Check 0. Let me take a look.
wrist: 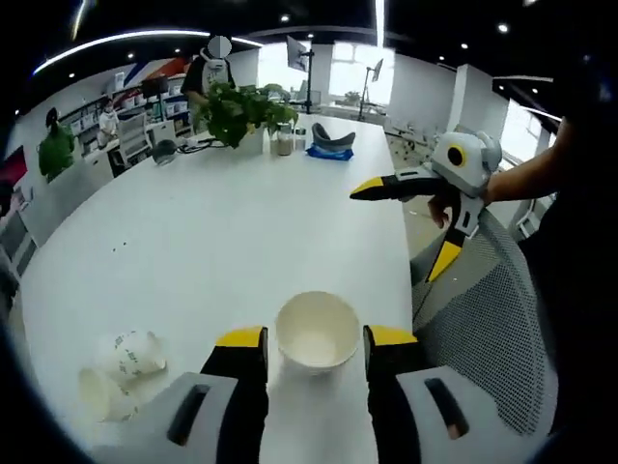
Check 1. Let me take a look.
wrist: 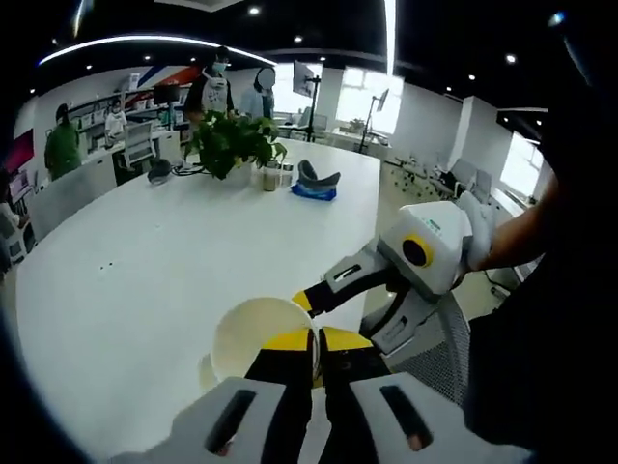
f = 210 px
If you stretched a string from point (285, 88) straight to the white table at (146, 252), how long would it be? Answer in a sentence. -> Measured in 3D, the distance from point (285, 88) to the white table at (146, 252) is 605 cm.
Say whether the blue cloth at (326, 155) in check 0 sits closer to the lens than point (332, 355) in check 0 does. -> No
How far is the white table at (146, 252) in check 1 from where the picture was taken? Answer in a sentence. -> The white table at (146, 252) in check 1 sits 40 cm from the camera.
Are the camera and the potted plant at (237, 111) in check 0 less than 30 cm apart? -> No
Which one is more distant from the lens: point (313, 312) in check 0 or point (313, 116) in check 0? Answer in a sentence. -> Of point (313, 312) in check 0 and point (313, 116) in check 0, the camera is farther from point (313, 116) in check 0.
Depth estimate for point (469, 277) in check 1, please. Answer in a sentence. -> Measured from the camera, point (469, 277) in check 1 is 182 cm away.
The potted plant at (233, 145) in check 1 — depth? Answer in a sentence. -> Looking through the camera, the potted plant at (233, 145) in check 1 is about 63 cm away.
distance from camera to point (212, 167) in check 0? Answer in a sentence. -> The estimated depth of point (212, 167) in check 0 from the camera is 64 cm.
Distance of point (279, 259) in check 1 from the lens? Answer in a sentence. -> The estimated depth of point (279, 259) in check 1 from the camera is 47 cm.
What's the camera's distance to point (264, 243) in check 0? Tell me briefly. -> Point (264, 243) in check 0 sits 37 cm from the camera.
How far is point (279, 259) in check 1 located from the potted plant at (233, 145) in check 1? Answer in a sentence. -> distance from point (279, 259) in check 1 to the potted plant at (233, 145) in check 1 is roughly 44 cm
